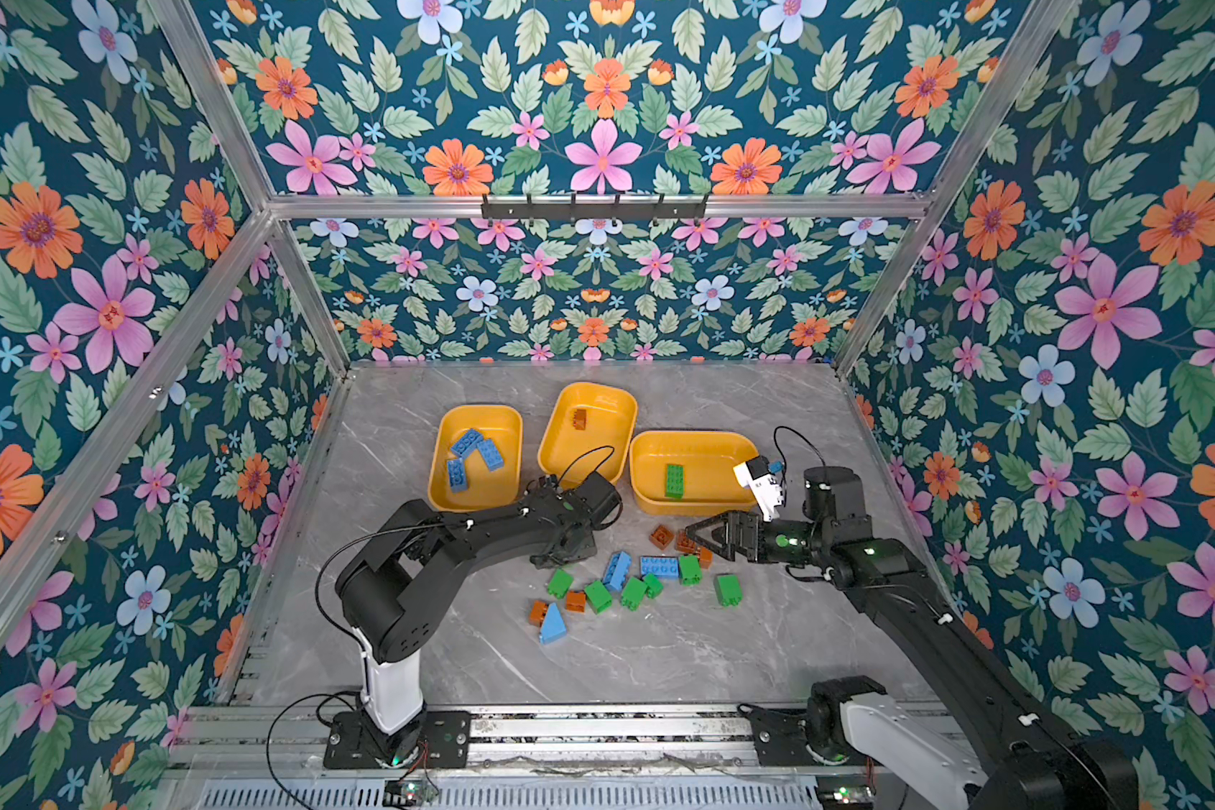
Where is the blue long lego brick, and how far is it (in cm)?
(473, 437), 106.4 cm
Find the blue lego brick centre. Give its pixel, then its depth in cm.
(617, 563), 89.0 cm
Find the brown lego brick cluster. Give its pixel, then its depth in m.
(661, 536), 0.938 m
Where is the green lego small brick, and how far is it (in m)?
(634, 590), 0.867 m
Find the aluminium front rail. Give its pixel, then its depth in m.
(222, 766), 0.733 m
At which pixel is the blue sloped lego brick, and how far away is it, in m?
(552, 629), 0.824 m
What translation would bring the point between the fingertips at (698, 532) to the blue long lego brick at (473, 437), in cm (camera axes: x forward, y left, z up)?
28.4, 38.4, 12.7
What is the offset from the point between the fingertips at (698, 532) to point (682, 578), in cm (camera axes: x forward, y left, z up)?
10.7, 0.0, -10.3
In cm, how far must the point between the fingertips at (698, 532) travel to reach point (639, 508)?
20.1
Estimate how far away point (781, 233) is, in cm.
100.7
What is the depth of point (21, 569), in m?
0.51
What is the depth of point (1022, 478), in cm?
79.5
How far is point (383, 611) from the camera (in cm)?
48.1
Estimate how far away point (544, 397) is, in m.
1.16
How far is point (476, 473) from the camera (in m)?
1.02
